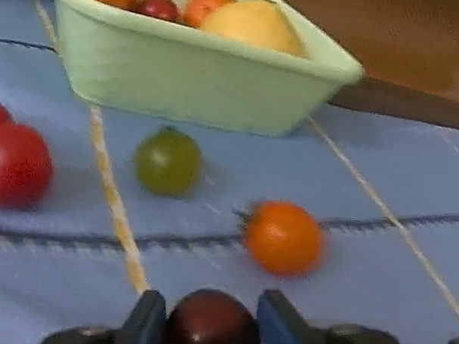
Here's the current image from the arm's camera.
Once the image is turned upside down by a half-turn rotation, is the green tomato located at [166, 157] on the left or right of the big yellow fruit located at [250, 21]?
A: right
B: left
A

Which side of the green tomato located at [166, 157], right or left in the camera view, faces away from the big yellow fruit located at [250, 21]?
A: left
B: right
A

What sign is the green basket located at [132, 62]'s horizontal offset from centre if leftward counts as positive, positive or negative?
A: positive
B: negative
A

